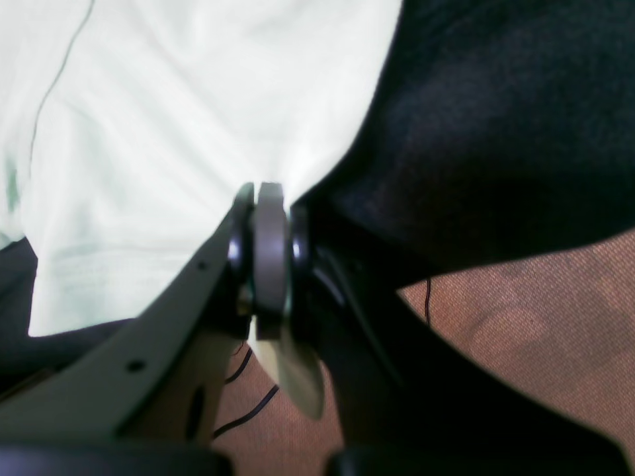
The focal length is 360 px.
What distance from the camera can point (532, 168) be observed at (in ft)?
0.307

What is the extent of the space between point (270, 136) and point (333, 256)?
4.4cm

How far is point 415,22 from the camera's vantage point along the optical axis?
90mm

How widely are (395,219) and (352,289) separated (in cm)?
3.8

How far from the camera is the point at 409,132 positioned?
9.9cm

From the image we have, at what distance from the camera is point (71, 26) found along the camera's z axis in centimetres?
12.2

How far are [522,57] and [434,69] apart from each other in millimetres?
18

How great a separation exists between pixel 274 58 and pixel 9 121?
135mm

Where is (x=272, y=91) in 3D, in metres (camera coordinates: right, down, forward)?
(-0.014, -0.044, 0.107)

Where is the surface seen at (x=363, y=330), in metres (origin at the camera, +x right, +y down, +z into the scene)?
(0.008, 0.017, 0.068)

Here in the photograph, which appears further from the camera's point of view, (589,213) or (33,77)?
(33,77)

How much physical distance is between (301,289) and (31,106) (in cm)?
14.5

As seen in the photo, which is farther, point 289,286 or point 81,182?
point 81,182

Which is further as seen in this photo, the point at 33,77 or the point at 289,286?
the point at 33,77

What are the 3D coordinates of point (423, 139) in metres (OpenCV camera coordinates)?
(0.027, -0.026, 0.099)

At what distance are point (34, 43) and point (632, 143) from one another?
19.3cm

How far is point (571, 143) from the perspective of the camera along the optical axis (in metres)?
0.089

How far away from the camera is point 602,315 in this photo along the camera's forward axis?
0.752m

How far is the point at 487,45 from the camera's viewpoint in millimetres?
88

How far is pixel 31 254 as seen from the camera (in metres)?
0.176

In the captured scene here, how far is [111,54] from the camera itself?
0.121m
